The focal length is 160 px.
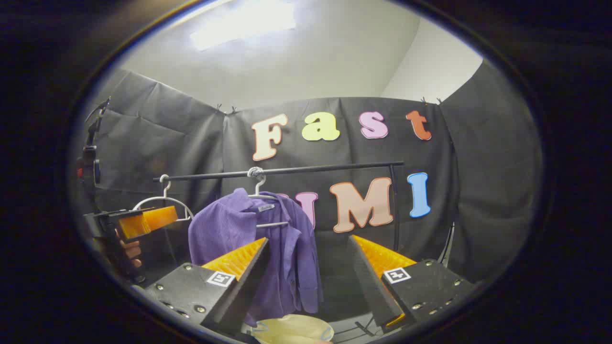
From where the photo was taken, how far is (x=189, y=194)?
674 mm

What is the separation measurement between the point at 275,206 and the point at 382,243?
667mm

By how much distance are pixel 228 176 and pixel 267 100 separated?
2034 mm

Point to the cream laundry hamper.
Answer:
(291, 328)

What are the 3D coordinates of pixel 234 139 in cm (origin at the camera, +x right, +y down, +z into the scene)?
(-51.0, -28.8, 95.2)

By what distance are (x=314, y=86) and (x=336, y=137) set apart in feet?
4.89

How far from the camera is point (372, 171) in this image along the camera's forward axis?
80.3 centimetres

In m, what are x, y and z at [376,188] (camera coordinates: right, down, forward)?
(0.378, 0.083, 0.775)

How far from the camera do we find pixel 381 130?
34.84 inches

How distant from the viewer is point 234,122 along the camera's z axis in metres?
1.02

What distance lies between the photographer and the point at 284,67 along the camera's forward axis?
1413 mm

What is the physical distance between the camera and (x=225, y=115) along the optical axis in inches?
41.03

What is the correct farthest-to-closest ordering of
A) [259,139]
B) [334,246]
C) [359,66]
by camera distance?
[359,66], [259,139], [334,246]

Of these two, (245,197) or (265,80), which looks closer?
(245,197)

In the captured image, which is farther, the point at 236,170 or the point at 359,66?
the point at 359,66

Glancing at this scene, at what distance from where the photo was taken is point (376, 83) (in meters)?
1.74

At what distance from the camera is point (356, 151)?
0.86 metres

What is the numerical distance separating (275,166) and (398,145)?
79.4 centimetres
